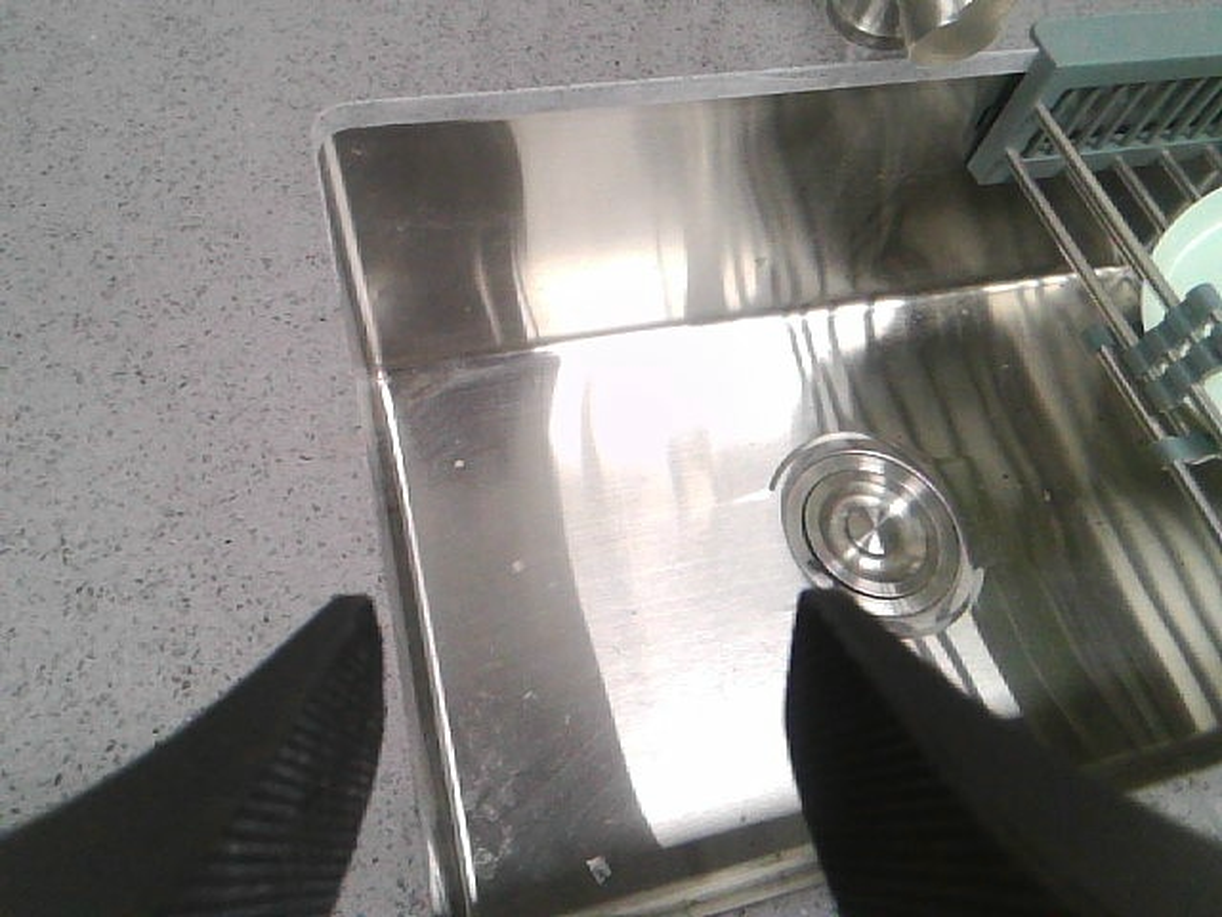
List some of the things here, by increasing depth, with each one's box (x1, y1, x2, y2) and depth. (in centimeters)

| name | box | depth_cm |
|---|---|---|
| white bowl | [1142, 189, 1222, 409] | 51.5 |
| green dish rack | [968, 8, 1222, 544] | 53.7 |
| stainless steel sink | [321, 76, 1222, 915] | 61.4 |

